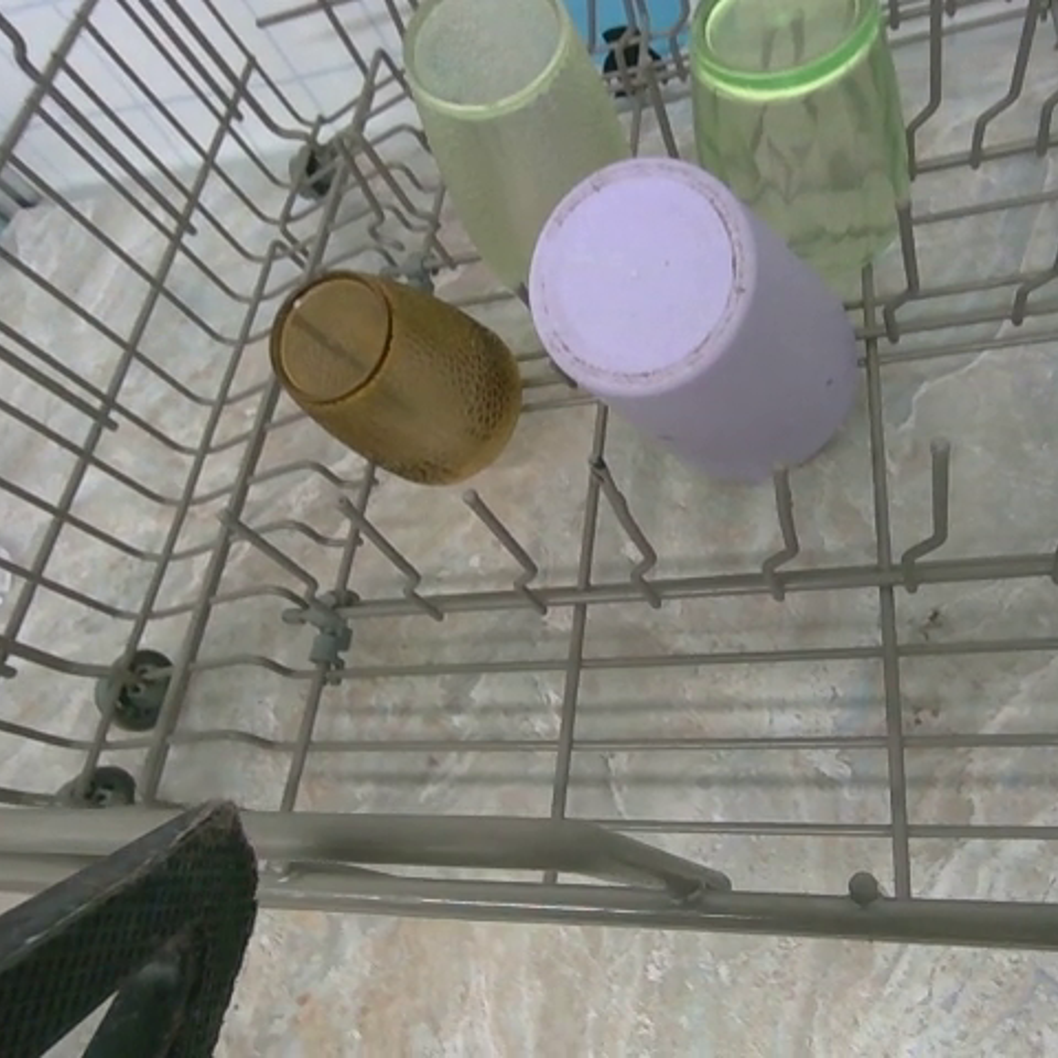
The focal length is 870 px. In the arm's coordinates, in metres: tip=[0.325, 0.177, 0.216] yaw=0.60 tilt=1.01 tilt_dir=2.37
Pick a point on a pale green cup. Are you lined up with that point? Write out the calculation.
Pale green cup: at (514, 100)
Going straight down, the gripper lands at: (780, 910)
Error right in the picture ≈ -0.067 m
Error up in the picture ≈ 0.244 m
Picture right, in the arm's axes = (cos(yaw), sin(yaw)) = (cos(0.60), sin(0.60)) = (0.825, 0.565)
Picture up, in the arm's axes = (-sin(yaw), cos(yaw)) = (-0.565, 0.825)
Move = error right × picture right + error up × picture up = -0.067 × (0.825, 0.565) + 0.244 × (-0.565, 0.825) = (-0.193, 0.163) m
Target = tip + move = (0.325, 0.177) + (-0.193, 0.163) = (0.132, 0.340) m
Distance to move = √((-0.193)² + 0.163²) = 0.253 m
Lined up (within 0.02 m)? 0.253 ≥ 0.02, so no
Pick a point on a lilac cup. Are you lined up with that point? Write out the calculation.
Lilac cup: at (688, 309)
Going straight down, the gripper lands at: (780, 910)
Error right in the picture ≈ -0.011 m
Error up in the picture ≈ 0.134 m
Picture right, in the arm's axes = (cos(yaw), sin(yaw)) = (cos(0.60), sin(0.60)) = (0.825, 0.565)
Picture up, in the arm's axes = (-sin(yaw), cos(yaw)) = (-0.565, 0.825)
Move = error right × picture right + error up × picture up = -0.011 × (0.825, 0.565) + 0.134 × (-0.565, 0.825) = (-0.085, 0.104) m
Target = tip + move = (0.325, 0.177) + (-0.085, 0.104) = (0.240, 0.281) m
Distance to move = √((-0.085)² + 0.104²) = 0.134 m
Lined up (within 0.02 m)? 0.134 ≥ 0.02, so no
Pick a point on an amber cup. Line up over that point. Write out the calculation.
Amber cup: at (391, 375)
Going straight down, the gripper lands at: (780, 910)
Error right in the picture ≈ -0.128 m
Error up in the picture ≈ 0.176 m
Picture right, in the arm's axes = (cos(yaw), sin(yaw)) = (cos(0.60), sin(0.60)) = (0.825, 0.565)
Picture up, in the arm's axes = (-sin(yaw), cos(yaw)) = (-0.565, 0.825)
Move = error right × picture right + error up × picture up = -0.128 × (0.825, 0.565) + 0.176 × (-0.565, 0.825) = (-0.205, 0.073) m
Target = tip + move = (0.325, 0.177) + (-0.205, 0.073) = (0.120, 0.250) m
Distance to move = √((-0.205)² + 0.073²) = 0.218 m
Lined up to begin with (within 0.02 m)? 0.218 ≥ 0.02, so no
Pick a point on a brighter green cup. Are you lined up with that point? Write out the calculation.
Brighter green cup: at (803, 113)
Going straight down, the gripper lands at: (780, 910)
Error right in the picture ≈ 0.021 m
Error up in the picture ≈ 0.238 m
Picture right, in the arm's axes = (cos(yaw), sin(yaw)) = (cos(0.60), sin(0.60)) = (0.825, 0.565)
Picture up, in the arm's axes = (-sin(yaw), cos(yaw)) = (-0.565, 0.825)
Move = error right × picture right + error up × picture up = 0.021 × (0.825, 0.565) + 0.238 × (-0.565, 0.825) = (-0.117, 0.208) m
Target = tip + move = (0.325, 0.177) + (-0.117, 0.208) = (0.208, 0.385) m
Distance to move = √((-0.117)² + 0.208²) = 0.239 m
Lined up (within 0.02 m)? 0.239 ≥ 0.02, so no
